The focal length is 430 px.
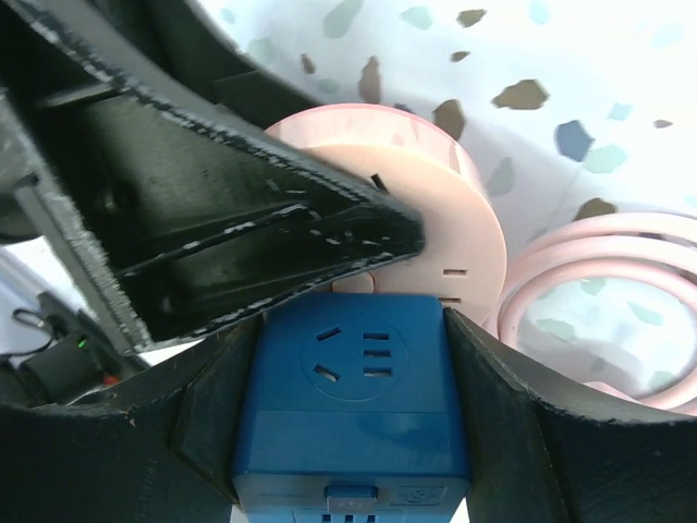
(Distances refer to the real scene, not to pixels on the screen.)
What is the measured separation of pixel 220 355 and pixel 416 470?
5.3 centimetres

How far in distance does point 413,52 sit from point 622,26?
0.247 ft

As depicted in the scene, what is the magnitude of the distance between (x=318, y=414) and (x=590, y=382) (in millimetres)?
145

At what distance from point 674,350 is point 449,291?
10.6 centimetres

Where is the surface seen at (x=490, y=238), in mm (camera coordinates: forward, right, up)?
(123, 38, 9)

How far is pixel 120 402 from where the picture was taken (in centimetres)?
7.3

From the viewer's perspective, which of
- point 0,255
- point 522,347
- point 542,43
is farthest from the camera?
point 0,255

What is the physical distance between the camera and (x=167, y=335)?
0.109 meters

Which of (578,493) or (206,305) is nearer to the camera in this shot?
(578,493)

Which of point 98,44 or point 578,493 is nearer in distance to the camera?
point 578,493

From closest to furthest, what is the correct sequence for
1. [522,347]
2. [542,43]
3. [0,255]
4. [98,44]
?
[98,44]
[542,43]
[522,347]
[0,255]

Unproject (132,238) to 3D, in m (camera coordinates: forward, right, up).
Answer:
(0.104, -0.055, 0.007)

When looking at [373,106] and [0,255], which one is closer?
[373,106]

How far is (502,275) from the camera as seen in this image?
0.436ft

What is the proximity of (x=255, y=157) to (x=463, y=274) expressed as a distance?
0.072 meters

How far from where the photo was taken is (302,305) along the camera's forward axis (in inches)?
5.17

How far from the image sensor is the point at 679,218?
15.2 cm

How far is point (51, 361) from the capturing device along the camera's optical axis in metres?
0.432

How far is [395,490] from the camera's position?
0.104 meters

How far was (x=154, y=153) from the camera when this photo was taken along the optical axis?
0.097 meters

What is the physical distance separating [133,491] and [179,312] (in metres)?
0.055

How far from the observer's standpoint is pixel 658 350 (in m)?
0.173

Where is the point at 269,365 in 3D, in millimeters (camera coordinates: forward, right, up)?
(117, -24, -27)
